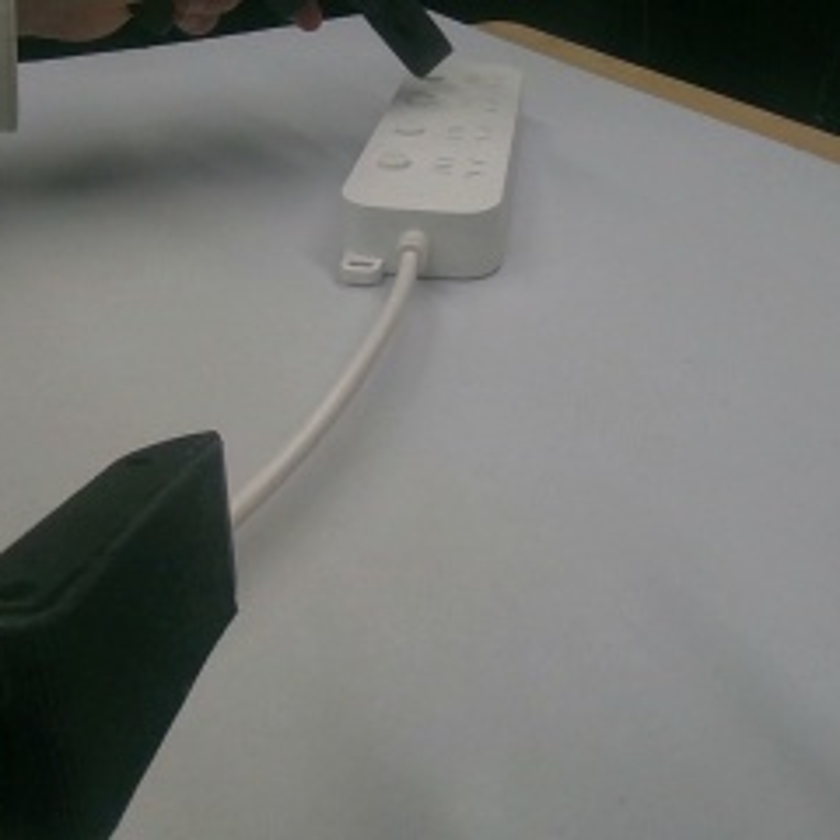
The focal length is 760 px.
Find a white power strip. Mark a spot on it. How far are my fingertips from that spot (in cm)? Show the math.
Where the fingertips would meet: at (524, 463), depth ≈ 11.2 cm
White power strip: at (425, 183), depth ≈ 31.8 cm
Forward = object depth - fingertip depth = 31.8 - 11.2 = 20.6 cm
Right of the fingertips ≈ -2.5 cm
Down from the fingertips ≈ -10.5 cm
Straight-line distance = √(forward² + right² + down²) = √(20.6² + (-2.5)² + (-10.5)²) = 23.3 cm
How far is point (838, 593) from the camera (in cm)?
20.4
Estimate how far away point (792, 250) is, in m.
0.353
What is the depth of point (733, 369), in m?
0.279
